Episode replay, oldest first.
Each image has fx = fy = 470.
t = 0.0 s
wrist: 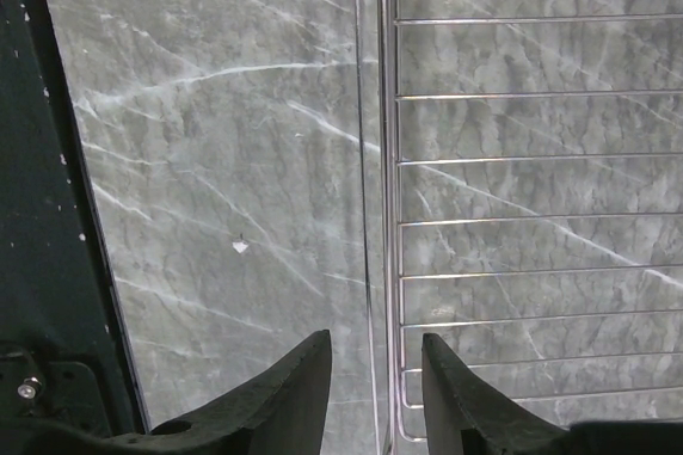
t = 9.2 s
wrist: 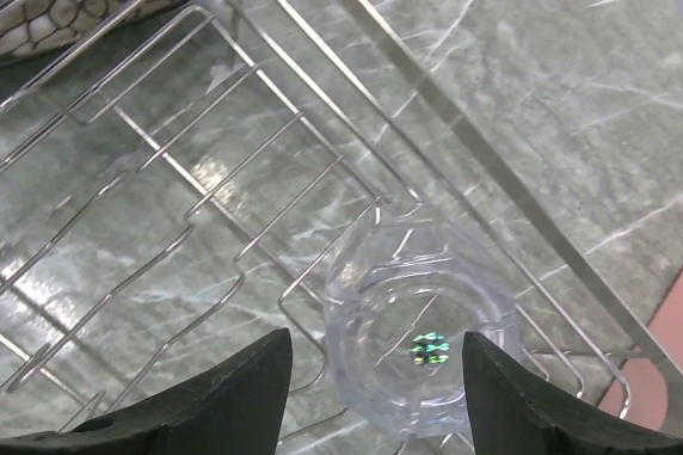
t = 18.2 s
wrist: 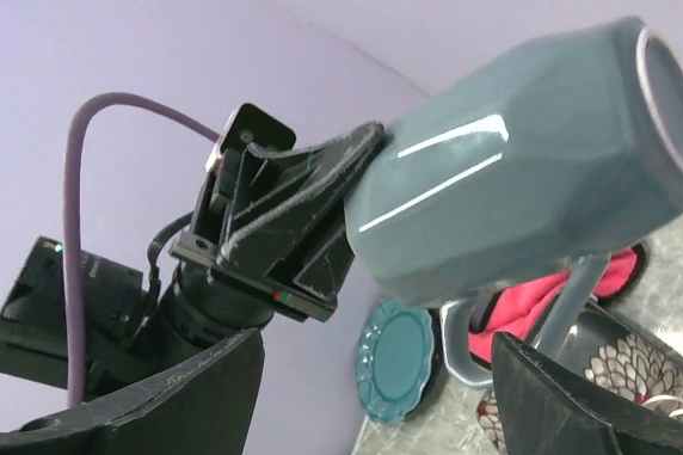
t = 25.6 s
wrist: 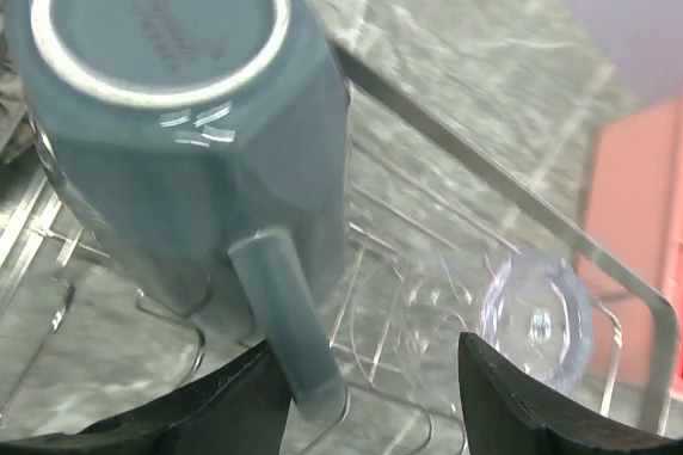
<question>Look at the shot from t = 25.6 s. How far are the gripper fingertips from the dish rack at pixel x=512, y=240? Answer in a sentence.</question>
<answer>The dish rack at pixel x=512, y=240 sits 9.0 inches from the gripper's fingertips.</answer>
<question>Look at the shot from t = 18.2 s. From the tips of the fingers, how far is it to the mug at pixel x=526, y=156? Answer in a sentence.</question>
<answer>The mug at pixel x=526, y=156 sits 2.8 inches from the gripper's fingertips.</answer>
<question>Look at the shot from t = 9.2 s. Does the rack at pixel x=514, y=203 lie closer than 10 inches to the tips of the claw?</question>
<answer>Yes</answer>
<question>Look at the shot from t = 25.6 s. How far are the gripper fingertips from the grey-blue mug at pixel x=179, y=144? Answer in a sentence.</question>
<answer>The gap from the gripper tips to the grey-blue mug at pixel x=179, y=144 is around 3.3 inches.</answer>
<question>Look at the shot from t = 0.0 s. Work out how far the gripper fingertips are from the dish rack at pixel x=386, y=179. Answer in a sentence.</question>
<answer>The straight-line distance between the gripper tips and the dish rack at pixel x=386, y=179 is 5.0 inches.</answer>
